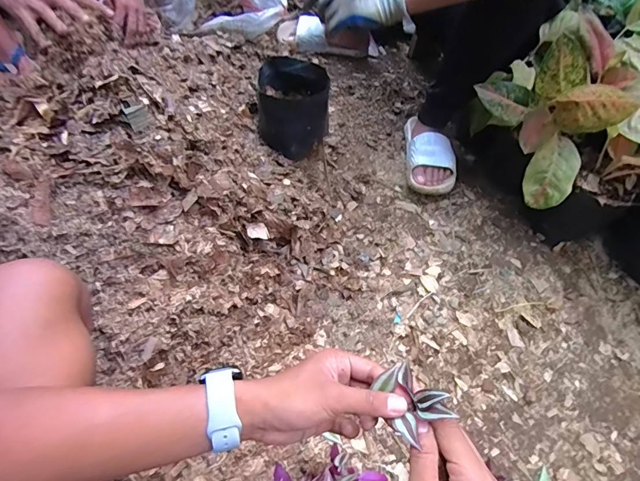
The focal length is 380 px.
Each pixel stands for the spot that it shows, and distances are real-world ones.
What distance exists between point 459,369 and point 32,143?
31.34 inches

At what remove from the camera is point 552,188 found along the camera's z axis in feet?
2.445

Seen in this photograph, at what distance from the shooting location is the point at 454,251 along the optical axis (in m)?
0.834

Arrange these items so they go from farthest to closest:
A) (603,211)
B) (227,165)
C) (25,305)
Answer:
(603,211) → (227,165) → (25,305)

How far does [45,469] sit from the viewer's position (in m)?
0.275

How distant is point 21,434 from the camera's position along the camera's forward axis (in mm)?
272

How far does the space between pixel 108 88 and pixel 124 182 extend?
0.144 m

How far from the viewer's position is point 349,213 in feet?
2.844

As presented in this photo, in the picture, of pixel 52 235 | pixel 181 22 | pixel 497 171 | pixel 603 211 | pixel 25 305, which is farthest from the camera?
pixel 181 22

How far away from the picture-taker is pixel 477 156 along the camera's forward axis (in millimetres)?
1000

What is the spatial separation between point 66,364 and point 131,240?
0.753ft

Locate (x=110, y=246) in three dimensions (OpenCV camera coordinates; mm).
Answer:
(-311, 9, 556)

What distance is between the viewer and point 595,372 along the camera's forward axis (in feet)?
2.339

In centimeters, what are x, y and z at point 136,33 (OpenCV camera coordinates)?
(-46.2, -52.2, 94.7)

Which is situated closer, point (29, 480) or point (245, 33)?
point (29, 480)

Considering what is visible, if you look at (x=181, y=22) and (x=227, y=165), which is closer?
(x=227, y=165)

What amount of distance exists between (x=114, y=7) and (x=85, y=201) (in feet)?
2.088

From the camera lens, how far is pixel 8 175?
522 mm

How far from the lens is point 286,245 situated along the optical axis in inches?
29.38

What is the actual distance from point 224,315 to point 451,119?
2.600ft

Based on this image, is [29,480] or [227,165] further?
[227,165]

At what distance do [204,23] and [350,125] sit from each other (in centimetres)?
51.3

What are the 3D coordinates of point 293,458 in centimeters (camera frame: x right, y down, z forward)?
(-4.2, 34.0, 58.8)
